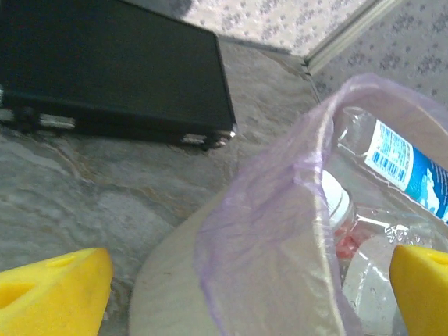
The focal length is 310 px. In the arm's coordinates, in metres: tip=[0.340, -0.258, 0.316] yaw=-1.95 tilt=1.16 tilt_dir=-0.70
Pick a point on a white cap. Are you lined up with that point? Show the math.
White cap: at (337, 197)
Going straight down, the gripper lands at: (70, 328)
Offset right in the image ≈ 0.054 m
Offset up in the image ≈ 0.039 m
Image right, in the arm's axes = (cos(yaw), sin(yaw)) = (cos(-1.95), sin(-1.95)) = (-0.370, -0.929)
Image up, in the arm's axes = (-sin(yaw), cos(yaw)) = (0.929, -0.370)
Move = offset right × image right + offset up × image up = 0.054 × (-0.370, -0.929) + 0.039 × (0.929, -0.370) = (0.016, -0.065) m
New position = tip + move = (0.340, -0.258) + (0.016, -0.065) = (0.356, -0.323) m
Length of the move = √(0.016² + (-0.065)²) = 0.067 m
Lined up (within 0.02 m)? 0.067 ≥ 0.02, so no
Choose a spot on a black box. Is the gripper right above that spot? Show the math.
Black box: at (87, 62)
Going straight down, the gripper lands at: (70, 328)
Offset right in the image ≈ -0.074 m (measured parallel to the ground, though from here the point appears right of the landing spot)
Offset up in the image ≈ 0.264 m
Image right, in the arm's axes = (cos(yaw), sin(yaw)) = (cos(-1.95), sin(-1.95)) = (-0.370, -0.929)
Image up, in the arm's axes = (-sin(yaw), cos(yaw)) = (0.929, -0.370)
Move = offset right × image right + offset up × image up = -0.074 × (-0.370, -0.929) + 0.264 × (0.929, -0.370) = (0.273, -0.029) m
New position = tip + move = (0.340, -0.258) + (0.273, -0.029) = (0.613, -0.287) m
Length of the move = √(0.273² + (-0.029)²) = 0.275 m
Lined up (within 0.02 m)? 0.275 ≥ 0.02, so no
